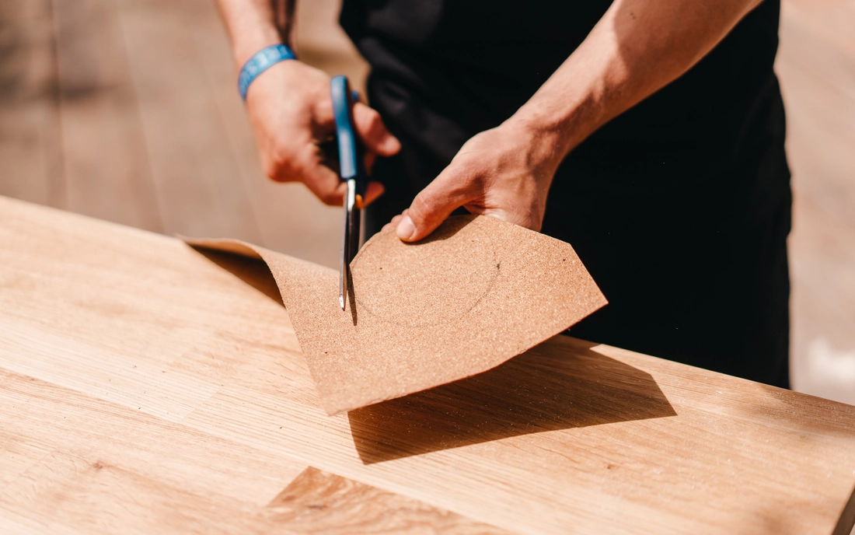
Check whether the distance from the camera to the blue silicone wristband seen at (262, 65) is below 60 centimeters. True or false? false
The cork sheet seen at (428, 305) and the blue silicone wristband seen at (262, 65): distance? Give it in cm. Just the number. 36.7
Would you say the cork sheet seen at (428, 305) sits under 100 centimeters away from the camera? True or false? true
I'm checking: the scissors seen at (348, 176) further than 200 centimeters from the camera? True or false? false
Pick the nearer of the surface at (310, 406) and the surface at (247, 273). surface at (310, 406)
What distance is the surface at (490, 113) from the camera at? Give it in cm. Just the number. 83.2
Compute the depth of the surface at (477, 43) in camera coordinates. Give it in cm. Just the number. 80.2
